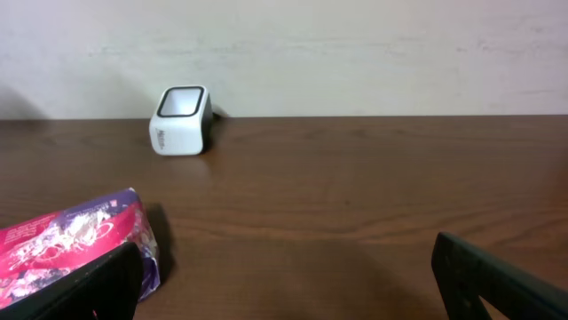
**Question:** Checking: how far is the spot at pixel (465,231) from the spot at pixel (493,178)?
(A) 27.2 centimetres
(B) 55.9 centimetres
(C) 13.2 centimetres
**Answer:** (C) 13.2 centimetres

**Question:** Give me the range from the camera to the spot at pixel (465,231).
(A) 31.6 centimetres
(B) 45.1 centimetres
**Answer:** (A) 31.6 centimetres

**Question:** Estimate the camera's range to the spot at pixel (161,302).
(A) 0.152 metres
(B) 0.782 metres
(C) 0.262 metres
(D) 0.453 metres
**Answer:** (C) 0.262 metres

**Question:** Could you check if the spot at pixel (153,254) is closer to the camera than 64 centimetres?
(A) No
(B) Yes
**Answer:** (B) Yes

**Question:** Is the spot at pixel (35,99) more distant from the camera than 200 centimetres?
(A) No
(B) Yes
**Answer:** (A) No

